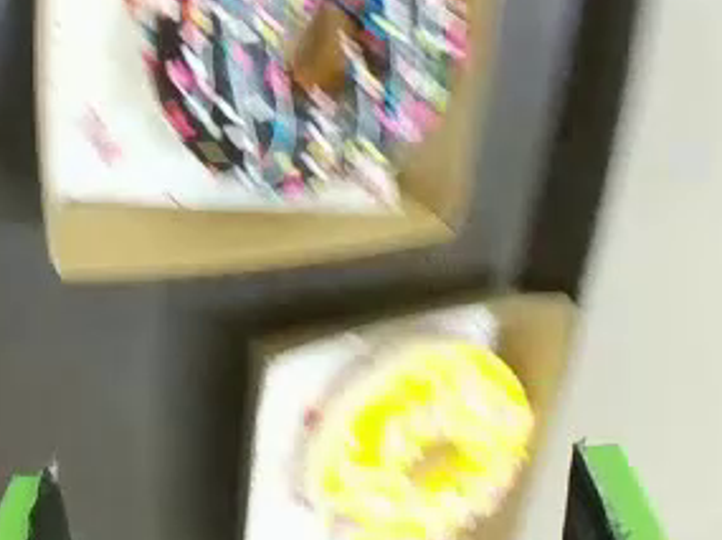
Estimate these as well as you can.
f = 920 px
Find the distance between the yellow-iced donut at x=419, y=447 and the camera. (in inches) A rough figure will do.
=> The yellow-iced donut at x=419, y=447 sits about 13 inches away.
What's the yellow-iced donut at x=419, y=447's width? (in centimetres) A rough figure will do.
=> 9 centimetres, roughly.
